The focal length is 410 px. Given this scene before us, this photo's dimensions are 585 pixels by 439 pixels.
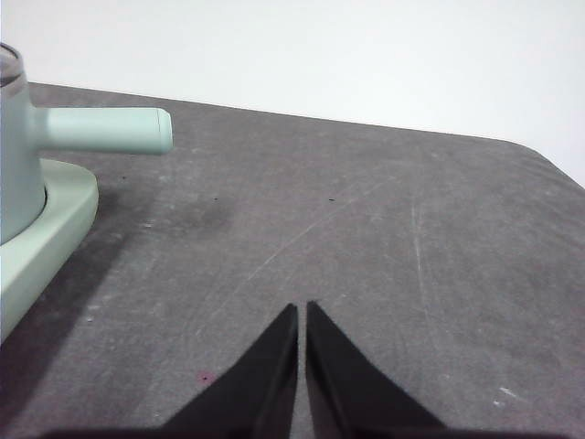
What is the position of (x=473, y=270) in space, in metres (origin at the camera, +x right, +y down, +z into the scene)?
(0.163, 0.049, 0.388)

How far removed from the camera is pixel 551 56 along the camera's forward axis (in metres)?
0.664

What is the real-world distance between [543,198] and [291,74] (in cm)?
42.3

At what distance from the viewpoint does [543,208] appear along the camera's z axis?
0.530m

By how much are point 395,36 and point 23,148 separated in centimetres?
57.4

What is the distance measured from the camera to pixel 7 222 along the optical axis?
0.800ft

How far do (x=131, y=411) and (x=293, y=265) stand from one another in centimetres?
16.9

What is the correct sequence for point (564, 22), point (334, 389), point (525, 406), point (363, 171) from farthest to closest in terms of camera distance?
1. point (564, 22)
2. point (363, 171)
3. point (525, 406)
4. point (334, 389)

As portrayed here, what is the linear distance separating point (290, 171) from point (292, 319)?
41.8 cm

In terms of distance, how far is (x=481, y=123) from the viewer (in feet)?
2.375

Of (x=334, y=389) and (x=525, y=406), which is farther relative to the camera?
(x=525, y=406)

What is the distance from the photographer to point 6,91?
0.223 metres

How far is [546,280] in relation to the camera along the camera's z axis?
1.278ft

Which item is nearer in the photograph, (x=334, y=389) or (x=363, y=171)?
(x=334, y=389)

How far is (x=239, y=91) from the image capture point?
0.700 m

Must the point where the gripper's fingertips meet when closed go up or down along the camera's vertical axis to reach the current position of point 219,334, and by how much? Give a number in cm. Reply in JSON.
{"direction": "down", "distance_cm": 4.9}

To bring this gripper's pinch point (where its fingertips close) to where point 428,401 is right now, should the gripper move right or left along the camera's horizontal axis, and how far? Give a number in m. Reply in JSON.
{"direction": "right", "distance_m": 0.079}

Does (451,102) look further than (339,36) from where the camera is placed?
Yes

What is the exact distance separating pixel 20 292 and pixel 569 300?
42.1cm

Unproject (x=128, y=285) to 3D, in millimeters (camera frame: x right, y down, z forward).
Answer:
(-127, 50, 308)

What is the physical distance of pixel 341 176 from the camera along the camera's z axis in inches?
20.78

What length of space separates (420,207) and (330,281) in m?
0.193

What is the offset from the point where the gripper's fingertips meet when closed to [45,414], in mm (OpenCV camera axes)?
(-135, 74, 94)

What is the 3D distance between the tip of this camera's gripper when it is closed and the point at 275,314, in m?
0.186

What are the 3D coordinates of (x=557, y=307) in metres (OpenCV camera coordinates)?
(0.222, 0.077, 0.357)

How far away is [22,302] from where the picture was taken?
0.761ft

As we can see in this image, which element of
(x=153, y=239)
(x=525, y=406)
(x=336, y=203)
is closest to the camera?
(x=525, y=406)
